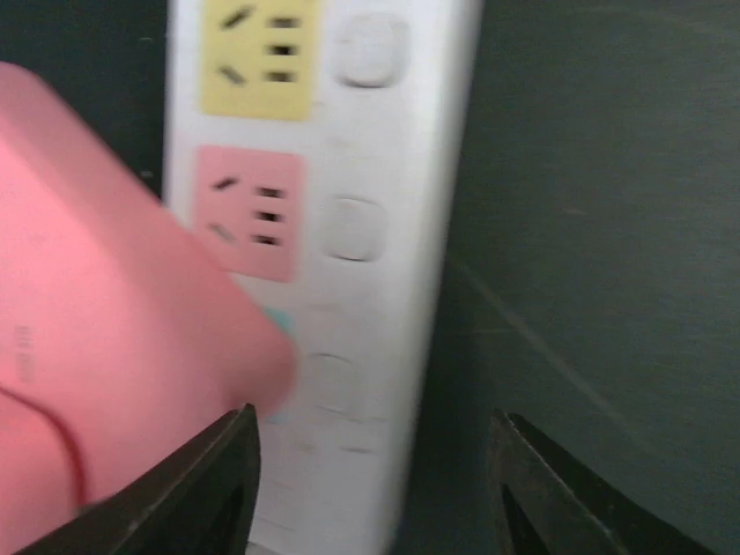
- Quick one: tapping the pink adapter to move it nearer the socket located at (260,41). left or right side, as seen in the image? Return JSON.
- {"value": "left"}
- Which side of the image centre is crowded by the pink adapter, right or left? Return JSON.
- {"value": "left"}
